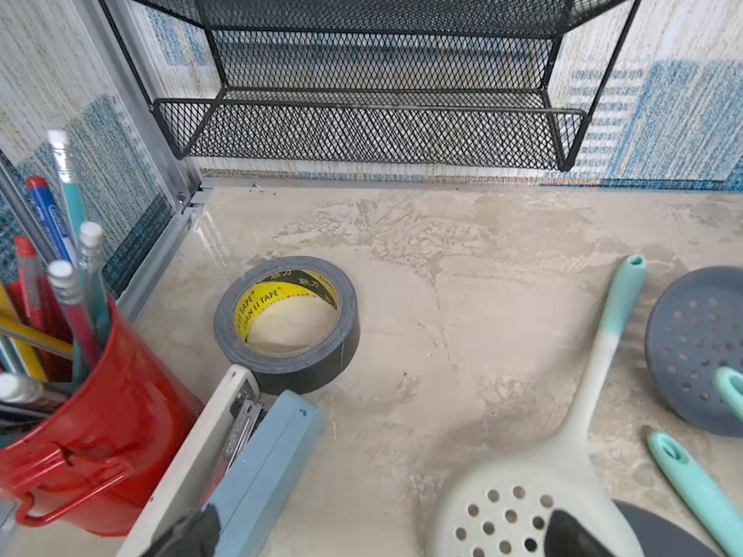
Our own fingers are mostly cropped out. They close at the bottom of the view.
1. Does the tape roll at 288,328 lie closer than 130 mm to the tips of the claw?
No
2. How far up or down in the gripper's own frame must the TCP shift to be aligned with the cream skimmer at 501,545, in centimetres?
8.3 cm down
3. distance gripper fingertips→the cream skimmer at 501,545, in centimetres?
Approx. 11.3 cm
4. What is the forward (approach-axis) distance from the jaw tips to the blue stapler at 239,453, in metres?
Approx. 0.092 m
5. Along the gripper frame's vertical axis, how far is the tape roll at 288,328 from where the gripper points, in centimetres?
5.2 cm down
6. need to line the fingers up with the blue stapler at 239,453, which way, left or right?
Left
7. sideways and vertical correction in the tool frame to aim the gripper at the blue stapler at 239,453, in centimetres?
7.9 cm left, 7.1 cm down
